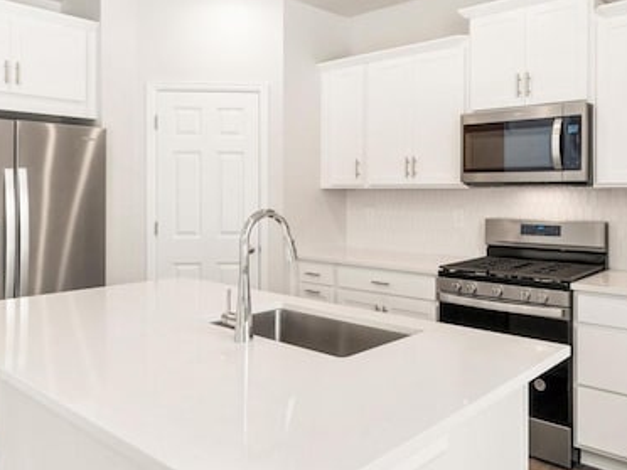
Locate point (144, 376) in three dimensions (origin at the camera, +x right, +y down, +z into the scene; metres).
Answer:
(-0.40, 0.34, 1.51)

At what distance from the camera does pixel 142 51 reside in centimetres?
412

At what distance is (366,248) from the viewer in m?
4.44

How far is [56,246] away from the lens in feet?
12.0

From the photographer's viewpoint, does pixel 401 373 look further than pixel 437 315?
No

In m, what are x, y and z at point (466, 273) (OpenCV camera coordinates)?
(0.83, 0.21, 3.10)

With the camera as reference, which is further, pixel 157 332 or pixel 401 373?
pixel 157 332

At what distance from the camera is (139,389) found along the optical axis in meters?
1.42

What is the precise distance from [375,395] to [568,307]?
174 cm

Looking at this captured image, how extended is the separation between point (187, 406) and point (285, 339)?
100 centimetres

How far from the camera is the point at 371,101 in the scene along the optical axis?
3.97 m

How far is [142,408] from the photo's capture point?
131 cm

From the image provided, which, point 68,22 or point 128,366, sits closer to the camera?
point 128,366

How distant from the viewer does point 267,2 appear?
4.12m

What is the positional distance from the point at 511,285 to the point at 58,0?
3.75 meters

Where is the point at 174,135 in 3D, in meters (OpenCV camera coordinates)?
(-0.96, -0.70, 4.18)

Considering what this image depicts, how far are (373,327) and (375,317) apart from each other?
0.16ft

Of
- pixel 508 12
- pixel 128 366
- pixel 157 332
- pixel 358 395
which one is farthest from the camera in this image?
pixel 508 12

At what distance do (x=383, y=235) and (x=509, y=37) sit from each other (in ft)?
5.86

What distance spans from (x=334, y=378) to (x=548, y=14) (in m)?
2.42

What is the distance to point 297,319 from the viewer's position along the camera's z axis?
2.23m

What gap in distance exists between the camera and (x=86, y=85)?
394 centimetres

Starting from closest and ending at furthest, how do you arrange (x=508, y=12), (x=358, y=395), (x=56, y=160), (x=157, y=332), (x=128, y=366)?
(x=358, y=395)
(x=128, y=366)
(x=157, y=332)
(x=508, y=12)
(x=56, y=160)
